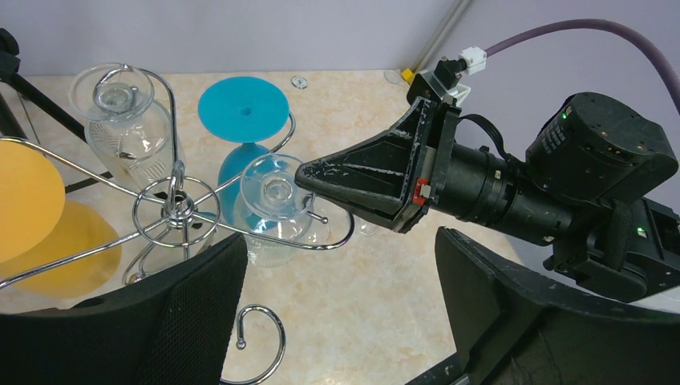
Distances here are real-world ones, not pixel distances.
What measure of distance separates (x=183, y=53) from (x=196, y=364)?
72.1cm

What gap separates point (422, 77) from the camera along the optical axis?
0.315m

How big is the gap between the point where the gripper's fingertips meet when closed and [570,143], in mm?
161

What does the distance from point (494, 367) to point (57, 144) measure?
0.688 meters

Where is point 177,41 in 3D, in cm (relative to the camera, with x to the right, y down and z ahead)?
(-31.8, -28.6, 65.0)

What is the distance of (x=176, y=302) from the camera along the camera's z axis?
0.084m

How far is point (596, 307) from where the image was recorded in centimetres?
6.5

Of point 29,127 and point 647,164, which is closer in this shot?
point 647,164

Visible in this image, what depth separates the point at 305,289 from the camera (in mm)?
580

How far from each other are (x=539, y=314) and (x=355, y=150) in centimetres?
20.7

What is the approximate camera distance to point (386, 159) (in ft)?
0.881

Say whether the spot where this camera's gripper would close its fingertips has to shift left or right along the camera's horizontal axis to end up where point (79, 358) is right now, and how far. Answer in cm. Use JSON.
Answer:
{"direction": "left", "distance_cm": 4.2}

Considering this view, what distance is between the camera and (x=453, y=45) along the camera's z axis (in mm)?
923

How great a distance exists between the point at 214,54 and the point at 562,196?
694mm

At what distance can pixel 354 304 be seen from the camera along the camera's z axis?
1.964 feet

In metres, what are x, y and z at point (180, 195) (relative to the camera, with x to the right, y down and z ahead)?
(-0.111, 0.002, 0.232)

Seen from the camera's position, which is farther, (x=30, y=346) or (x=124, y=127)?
(x=124, y=127)

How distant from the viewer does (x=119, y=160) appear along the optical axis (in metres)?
0.286

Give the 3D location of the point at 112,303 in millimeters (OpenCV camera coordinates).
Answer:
(-49, 23, 71)

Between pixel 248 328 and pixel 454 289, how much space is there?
18.35 inches

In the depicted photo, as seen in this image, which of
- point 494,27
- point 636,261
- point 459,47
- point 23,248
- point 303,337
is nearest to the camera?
point 23,248

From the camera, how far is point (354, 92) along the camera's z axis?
883mm

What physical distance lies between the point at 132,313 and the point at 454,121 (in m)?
0.241

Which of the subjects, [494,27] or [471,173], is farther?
[494,27]

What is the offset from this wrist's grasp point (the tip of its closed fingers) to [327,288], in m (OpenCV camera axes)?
(-0.031, 0.145, 0.446)

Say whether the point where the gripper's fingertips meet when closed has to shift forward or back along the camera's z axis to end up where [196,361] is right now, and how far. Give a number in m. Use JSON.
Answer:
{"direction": "back", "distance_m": 0.054}

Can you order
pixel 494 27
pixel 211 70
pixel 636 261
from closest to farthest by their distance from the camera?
pixel 636 261
pixel 211 70
pixel 494 27
